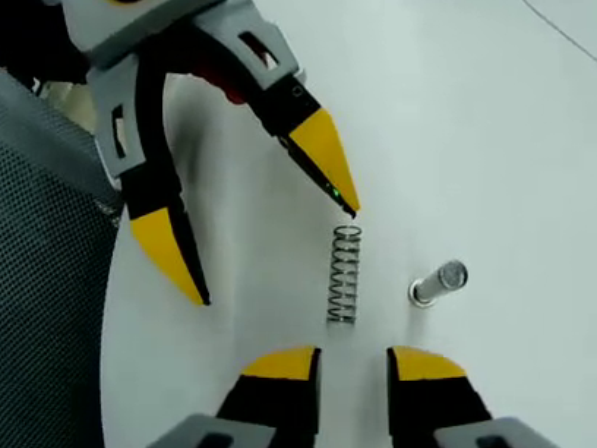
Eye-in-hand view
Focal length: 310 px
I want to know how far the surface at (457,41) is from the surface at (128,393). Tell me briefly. ~388 millimetres
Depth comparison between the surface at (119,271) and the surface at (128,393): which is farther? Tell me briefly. It would be the surface at (119,271).
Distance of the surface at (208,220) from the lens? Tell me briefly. The surface at (208,220) sits about 196 millimetres away.
